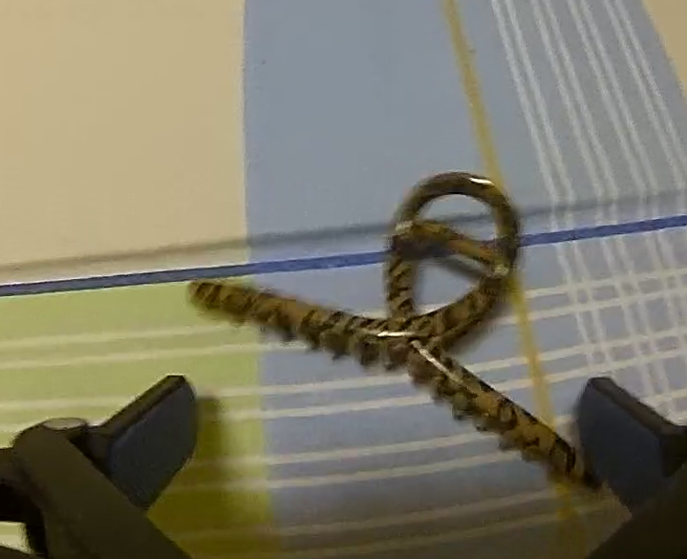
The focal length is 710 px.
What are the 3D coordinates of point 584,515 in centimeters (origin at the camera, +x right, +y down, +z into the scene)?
(5.8, 5.9, 16.1)

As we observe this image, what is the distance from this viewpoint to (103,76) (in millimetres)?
208

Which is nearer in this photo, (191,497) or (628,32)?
(191,497)

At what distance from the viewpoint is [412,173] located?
0.648 feet

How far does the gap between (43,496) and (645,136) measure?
0.640 feet

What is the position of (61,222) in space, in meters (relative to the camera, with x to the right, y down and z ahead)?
(-0.079, -0.015, 0.188)

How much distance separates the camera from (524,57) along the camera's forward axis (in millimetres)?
216

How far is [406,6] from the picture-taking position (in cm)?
22.3

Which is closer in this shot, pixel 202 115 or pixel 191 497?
pixel 191 497

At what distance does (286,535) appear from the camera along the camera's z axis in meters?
0.159

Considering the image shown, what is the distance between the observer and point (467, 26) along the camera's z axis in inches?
8.68

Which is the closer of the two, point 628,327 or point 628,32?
point 628,327

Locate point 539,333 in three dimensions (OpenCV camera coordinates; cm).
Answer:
(5.0, 1.4, 18.0)

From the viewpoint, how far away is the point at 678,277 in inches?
7.34

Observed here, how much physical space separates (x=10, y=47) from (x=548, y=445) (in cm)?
20.6

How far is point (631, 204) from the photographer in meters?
0.196

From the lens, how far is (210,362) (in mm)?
175

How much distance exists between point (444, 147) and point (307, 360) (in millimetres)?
74

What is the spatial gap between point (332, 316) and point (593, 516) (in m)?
0.082

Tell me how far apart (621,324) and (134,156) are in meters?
0.144

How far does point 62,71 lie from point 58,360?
0.312 feet
